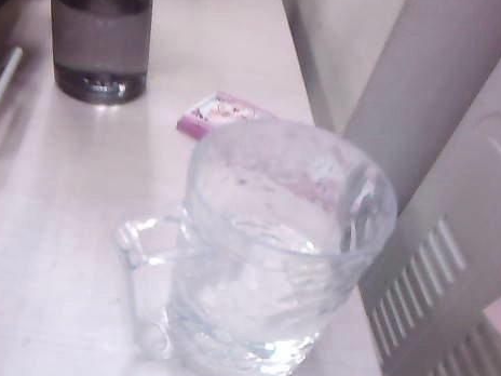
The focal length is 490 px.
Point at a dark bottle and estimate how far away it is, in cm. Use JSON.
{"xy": [102, 34], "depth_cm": 33.3}
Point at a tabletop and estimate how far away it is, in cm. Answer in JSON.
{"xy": [27, 294], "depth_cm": 24.4}
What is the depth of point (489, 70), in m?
0.347
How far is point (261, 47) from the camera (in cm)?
47.3
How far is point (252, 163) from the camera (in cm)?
21.6
